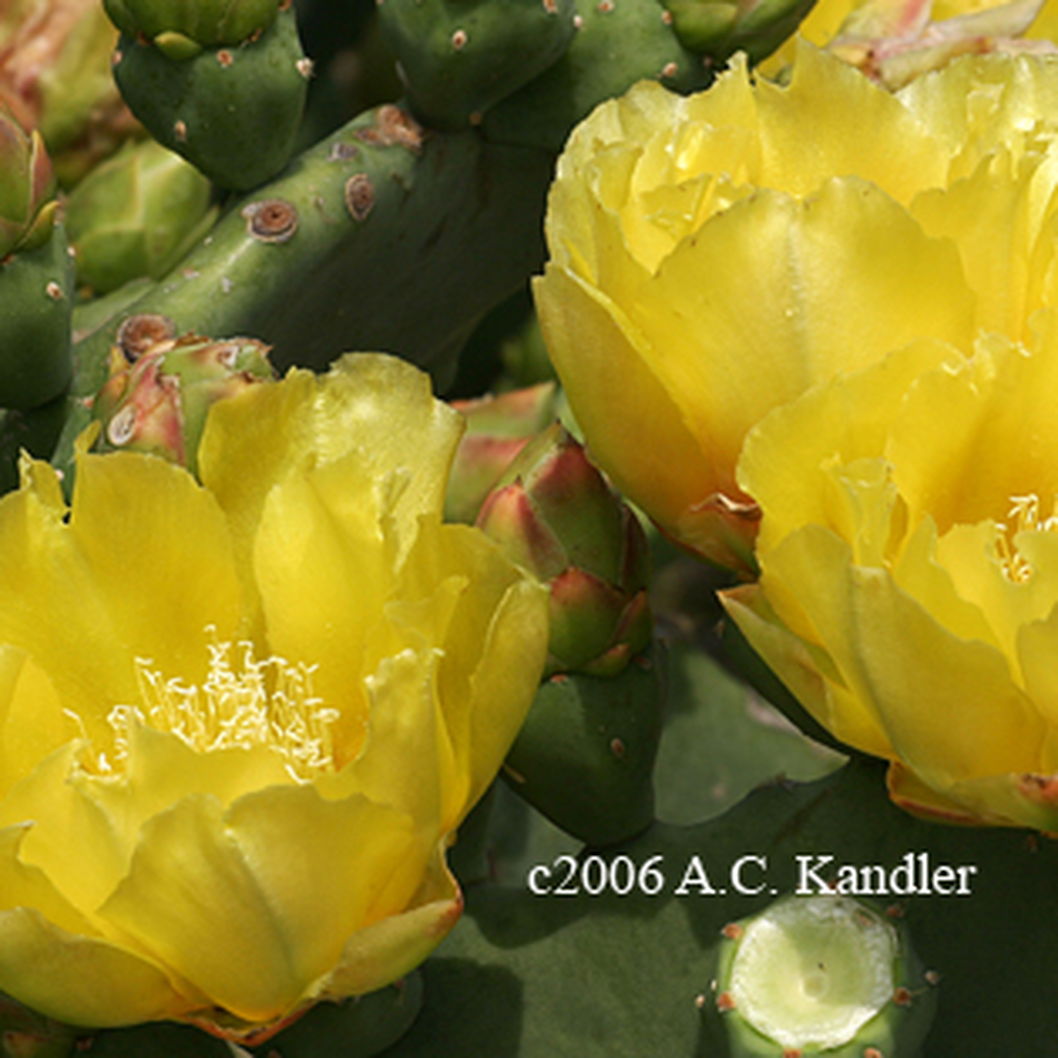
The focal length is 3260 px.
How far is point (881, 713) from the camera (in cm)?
35.4
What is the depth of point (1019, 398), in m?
0.368
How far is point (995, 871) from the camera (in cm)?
40.7
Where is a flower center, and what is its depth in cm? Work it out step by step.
Location: (233, 710)
Endpoints: (115, 707), (337, 713)
Apparent span = sqrt((337 - 115)^2 + (713 - 707)^2) = 222 px
Actual span ≈ 2.6 cm
Depth = focal length * actual span / apparent span = 3260 * 2.6 / 222 = 38.2 cm
